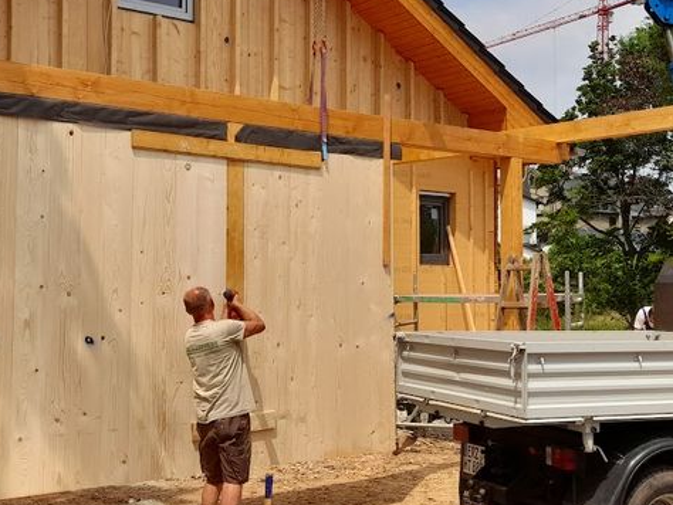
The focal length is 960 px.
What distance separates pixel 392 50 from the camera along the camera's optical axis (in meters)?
11.7

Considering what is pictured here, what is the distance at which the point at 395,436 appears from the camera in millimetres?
9245

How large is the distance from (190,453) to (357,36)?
18.6 feet

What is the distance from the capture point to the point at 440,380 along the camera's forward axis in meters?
6.52

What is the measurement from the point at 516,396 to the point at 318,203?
346cm

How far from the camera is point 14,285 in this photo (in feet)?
22.6

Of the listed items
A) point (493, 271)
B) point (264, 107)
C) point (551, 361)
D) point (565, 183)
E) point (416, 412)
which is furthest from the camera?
point (565, 183)

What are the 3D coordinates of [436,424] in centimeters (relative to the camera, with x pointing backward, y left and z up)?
(-683, -71, -122)

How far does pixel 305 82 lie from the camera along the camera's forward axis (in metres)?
10.9

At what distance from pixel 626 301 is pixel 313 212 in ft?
78.9

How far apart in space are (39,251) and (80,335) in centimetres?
71

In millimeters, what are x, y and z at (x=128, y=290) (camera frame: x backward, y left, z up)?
(-7445, 1613, -291)

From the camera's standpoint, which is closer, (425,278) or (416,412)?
(416,412)

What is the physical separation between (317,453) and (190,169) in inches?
110

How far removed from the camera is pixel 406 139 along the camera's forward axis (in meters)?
9.32

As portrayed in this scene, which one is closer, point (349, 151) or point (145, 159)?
point (145, 159)

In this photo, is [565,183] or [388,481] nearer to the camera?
[388,481]

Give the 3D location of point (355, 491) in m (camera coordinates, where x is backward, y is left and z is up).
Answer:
(-8.73, -0.17, -2.16)

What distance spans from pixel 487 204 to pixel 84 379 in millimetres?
6568

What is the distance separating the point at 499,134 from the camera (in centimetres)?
1040

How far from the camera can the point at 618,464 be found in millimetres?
5835

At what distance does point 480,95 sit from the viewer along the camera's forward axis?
11980mm

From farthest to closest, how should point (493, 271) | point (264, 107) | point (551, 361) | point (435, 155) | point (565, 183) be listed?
1. point (565, 183)
2. point (493, 271)
3. point (435, 155)
4. point (264, 107)
5. point (551, 361)
